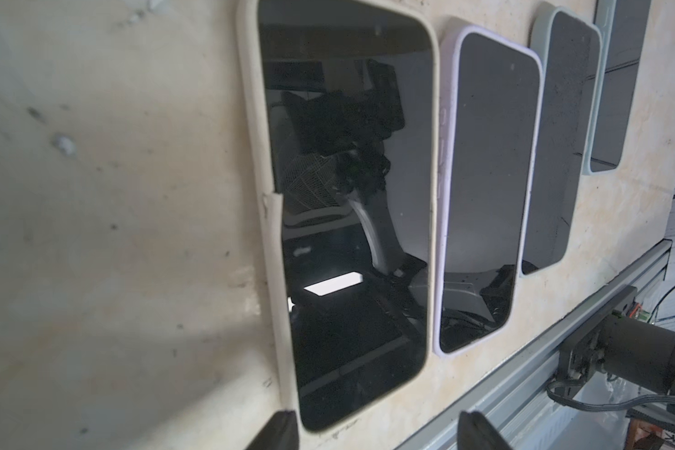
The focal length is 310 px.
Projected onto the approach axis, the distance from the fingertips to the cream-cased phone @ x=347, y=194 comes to 4 centimetres.
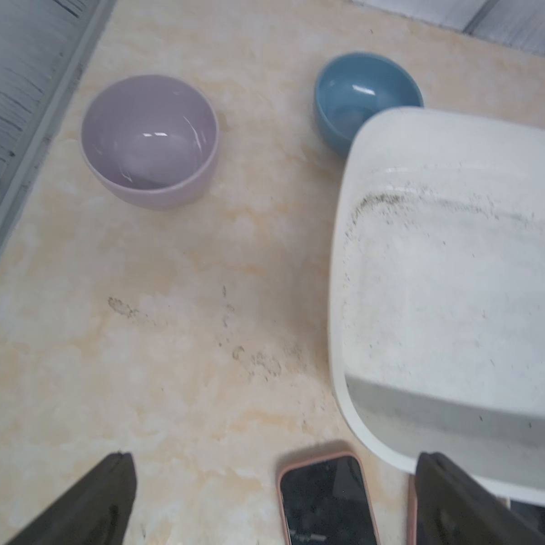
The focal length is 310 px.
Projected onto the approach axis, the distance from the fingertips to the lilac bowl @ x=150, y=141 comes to 28 centimetres.
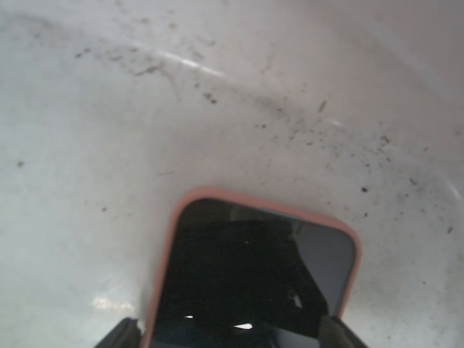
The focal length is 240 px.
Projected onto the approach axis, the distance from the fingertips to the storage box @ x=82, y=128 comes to 2 centimetres.
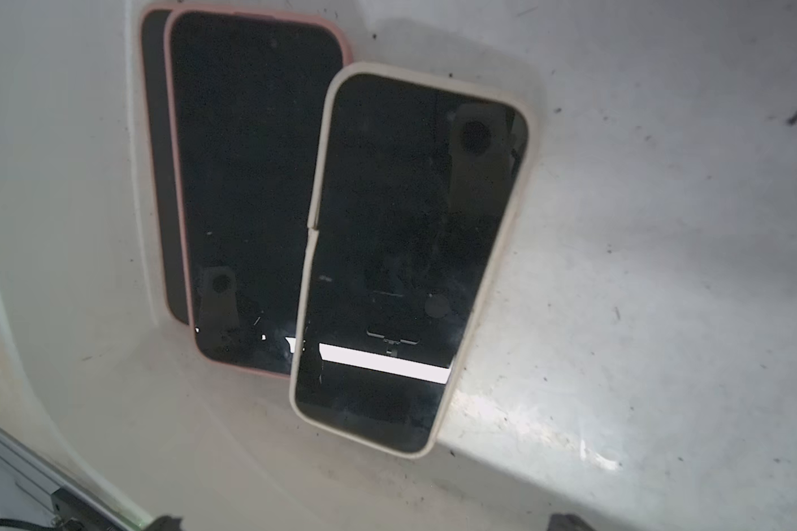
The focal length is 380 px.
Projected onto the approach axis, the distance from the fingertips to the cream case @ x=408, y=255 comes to 9 centimetres.
